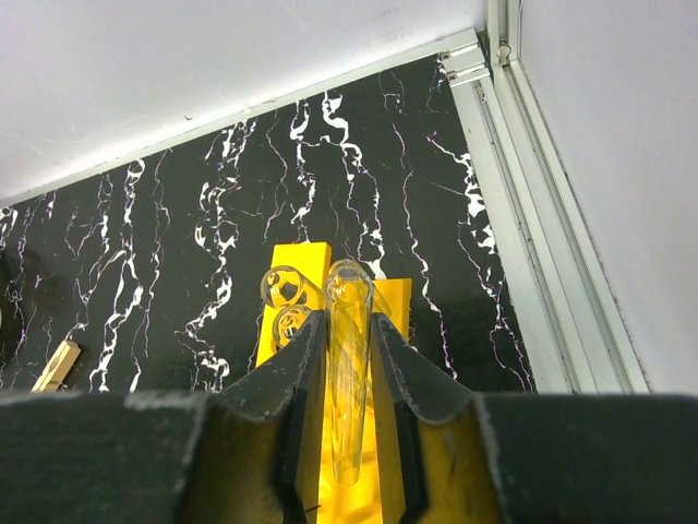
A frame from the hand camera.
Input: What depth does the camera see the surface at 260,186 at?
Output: It's 17.4 inches away.
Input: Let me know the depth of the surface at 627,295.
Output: 12.8 inches, roughly.
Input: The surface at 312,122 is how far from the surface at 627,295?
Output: approx 13.1 inches
